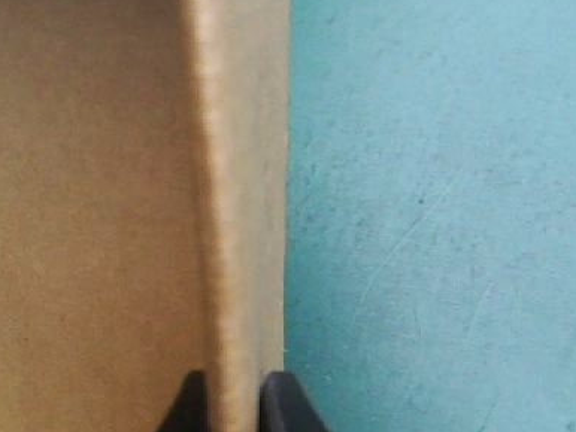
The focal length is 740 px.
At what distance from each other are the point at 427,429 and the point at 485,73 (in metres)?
0.171

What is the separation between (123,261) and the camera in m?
0.194

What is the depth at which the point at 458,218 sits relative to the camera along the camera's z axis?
352 mm

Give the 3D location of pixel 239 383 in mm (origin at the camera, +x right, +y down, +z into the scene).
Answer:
(-6, 22, 95)

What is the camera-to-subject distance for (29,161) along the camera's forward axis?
0.626ft

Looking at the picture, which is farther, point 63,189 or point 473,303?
point 473,303

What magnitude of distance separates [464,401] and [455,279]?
5.5 cm

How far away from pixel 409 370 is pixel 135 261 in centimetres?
18.2

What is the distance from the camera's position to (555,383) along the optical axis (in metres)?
0.330

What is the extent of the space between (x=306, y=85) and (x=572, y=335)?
0.558 feet

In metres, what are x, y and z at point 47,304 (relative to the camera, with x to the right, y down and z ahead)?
(-0.066, 0.025, 0.199)

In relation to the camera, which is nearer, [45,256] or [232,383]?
[232,383]

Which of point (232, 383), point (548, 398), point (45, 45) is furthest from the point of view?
point (548, 398)

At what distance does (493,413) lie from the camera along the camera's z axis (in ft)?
1.081

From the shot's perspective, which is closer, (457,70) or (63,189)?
(63,189)

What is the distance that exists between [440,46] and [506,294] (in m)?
0.125

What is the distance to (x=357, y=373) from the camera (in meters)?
0.338

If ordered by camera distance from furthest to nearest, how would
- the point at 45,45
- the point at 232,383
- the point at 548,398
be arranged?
the point at 548,398, the point at 45,45, the point at 232,383

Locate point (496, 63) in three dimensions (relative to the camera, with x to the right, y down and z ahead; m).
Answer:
(0.100, -0.074, 0.369)

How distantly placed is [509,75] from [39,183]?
0.252m

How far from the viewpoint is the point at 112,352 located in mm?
199

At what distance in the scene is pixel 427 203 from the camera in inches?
13.97

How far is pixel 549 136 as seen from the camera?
0.358m
